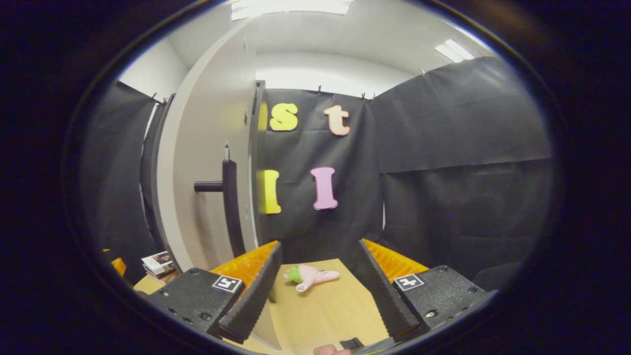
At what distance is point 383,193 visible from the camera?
1.037 m

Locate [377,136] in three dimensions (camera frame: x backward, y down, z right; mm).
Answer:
(-1028, -358, 434)

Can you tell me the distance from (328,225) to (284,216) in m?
0.298

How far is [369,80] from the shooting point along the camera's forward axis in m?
1.052

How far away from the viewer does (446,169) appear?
61.6 centimetres

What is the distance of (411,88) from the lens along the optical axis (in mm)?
700

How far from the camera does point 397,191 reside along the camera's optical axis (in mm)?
927

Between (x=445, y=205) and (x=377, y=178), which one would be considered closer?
(x=445, y=205)

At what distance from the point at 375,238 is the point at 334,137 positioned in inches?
34.66

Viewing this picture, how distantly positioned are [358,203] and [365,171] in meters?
0.252

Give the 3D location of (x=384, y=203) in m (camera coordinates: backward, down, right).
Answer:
(-1.044, 0.179, 0.479)

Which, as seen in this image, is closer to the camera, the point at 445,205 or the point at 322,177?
the point at 445,205

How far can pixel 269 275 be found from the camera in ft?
0.316

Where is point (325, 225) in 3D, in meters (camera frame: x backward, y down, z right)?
(-1.007, 0.332, 0.058)

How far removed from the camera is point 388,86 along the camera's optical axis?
1076mm

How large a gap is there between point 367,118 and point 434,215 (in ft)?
2.883

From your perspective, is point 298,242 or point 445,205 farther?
point 298,242

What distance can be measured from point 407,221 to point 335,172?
59.9cm

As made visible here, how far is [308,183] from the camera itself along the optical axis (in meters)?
0.984

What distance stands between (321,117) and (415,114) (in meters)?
0.622

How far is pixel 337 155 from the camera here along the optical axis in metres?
1.010
